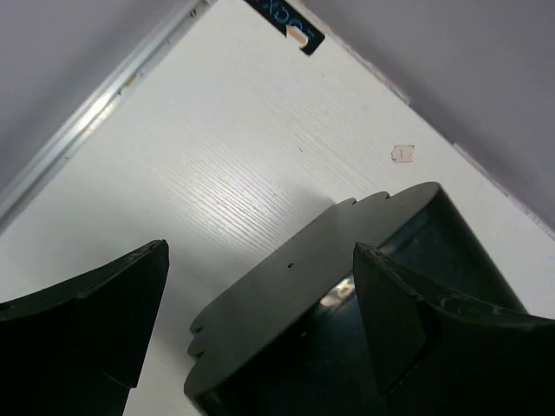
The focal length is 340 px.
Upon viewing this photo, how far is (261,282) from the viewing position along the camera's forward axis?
0.916ft

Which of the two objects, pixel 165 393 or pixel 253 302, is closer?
pixel 253 302

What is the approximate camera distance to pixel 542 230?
0.430 meters

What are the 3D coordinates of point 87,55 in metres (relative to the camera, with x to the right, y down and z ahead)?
(-0.170, -0.145, 0.312)

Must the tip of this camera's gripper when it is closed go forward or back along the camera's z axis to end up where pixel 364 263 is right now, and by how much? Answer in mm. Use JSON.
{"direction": "back", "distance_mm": 19}

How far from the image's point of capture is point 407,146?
0.396m

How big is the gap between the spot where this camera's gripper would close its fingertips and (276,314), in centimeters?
5.8

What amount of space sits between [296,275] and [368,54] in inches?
11.43

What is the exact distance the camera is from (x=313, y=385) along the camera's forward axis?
0.547 ft

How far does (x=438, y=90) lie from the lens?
37.3 cm

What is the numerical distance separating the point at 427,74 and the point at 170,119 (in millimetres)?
276

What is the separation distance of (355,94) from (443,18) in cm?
11.2

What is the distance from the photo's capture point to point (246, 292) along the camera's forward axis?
27.8 cm

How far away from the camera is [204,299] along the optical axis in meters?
0.340

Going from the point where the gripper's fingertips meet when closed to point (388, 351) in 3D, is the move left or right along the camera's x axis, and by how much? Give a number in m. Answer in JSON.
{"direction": "right", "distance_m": 0.041}

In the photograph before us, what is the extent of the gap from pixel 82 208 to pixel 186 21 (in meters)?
0.221

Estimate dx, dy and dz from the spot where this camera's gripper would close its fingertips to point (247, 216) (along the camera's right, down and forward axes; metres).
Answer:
(-0.019, -0.012, 0.204)

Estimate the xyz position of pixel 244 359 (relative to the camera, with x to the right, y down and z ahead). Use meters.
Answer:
(-0.013, 0.073, 0.167)

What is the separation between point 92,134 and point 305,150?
0.216 m

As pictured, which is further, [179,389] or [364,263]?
[179,389]

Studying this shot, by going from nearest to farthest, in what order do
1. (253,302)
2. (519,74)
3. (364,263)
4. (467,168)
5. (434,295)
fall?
(434,295) < (364,263) < (253,302) < (519,74) < (467,168)

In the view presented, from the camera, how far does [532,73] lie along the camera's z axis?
11.40 inches

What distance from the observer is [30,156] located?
316mm

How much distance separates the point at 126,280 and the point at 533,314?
0.497 m

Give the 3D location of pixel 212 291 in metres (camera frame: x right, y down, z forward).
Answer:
(-0.058, 0.081, 0.342)

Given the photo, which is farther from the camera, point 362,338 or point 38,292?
point 362,338

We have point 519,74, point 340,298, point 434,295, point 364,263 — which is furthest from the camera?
point 519,74
